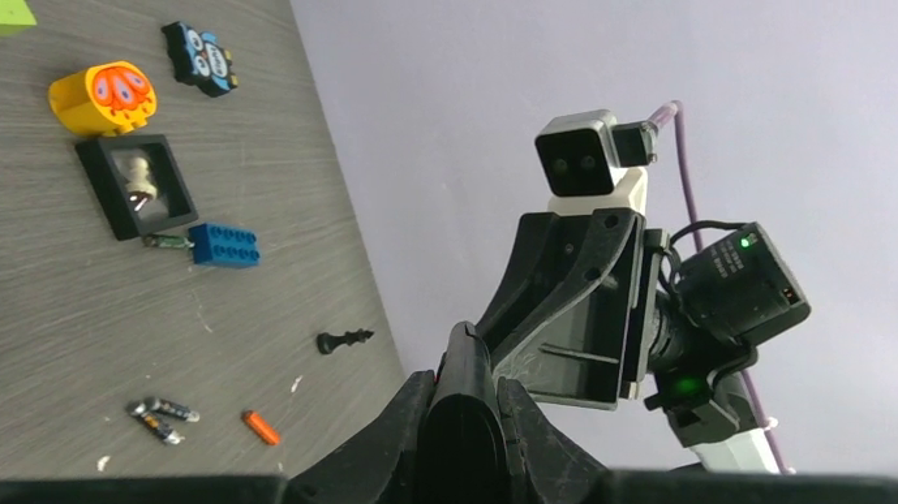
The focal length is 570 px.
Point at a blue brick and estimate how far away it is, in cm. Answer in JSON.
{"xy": [226, 246], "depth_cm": 48.0}
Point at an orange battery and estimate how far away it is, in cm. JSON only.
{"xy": [252, 417], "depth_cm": 48.4}
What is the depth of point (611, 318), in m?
0.279
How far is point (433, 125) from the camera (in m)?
0.785
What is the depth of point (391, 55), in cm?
77.0
